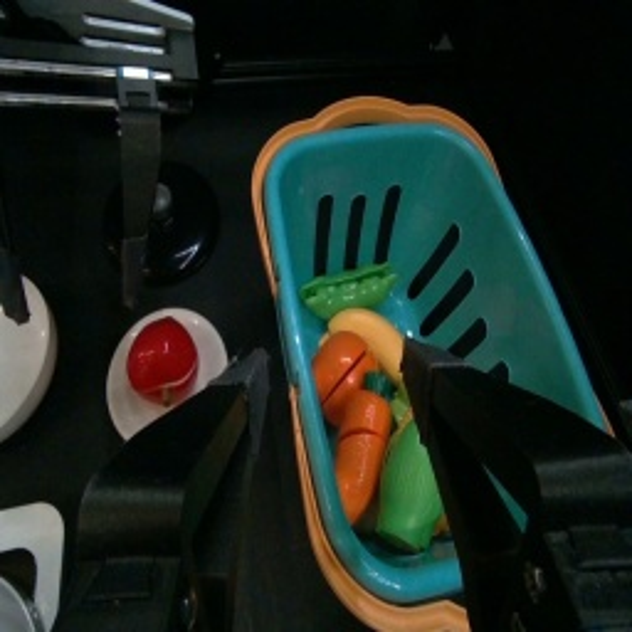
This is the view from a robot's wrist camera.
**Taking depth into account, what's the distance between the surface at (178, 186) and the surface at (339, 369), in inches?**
About 9.1 inches.

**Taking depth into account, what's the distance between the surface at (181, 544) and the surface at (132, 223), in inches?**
About 6.8 inches.

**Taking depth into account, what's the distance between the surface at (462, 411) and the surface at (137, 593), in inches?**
About 3.1 inches.

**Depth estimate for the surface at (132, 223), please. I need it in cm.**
About 20.9 centimetres.

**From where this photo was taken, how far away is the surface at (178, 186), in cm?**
About 40.6 centimetres.

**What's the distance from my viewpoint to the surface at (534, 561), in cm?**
About 7.4 centimetres.

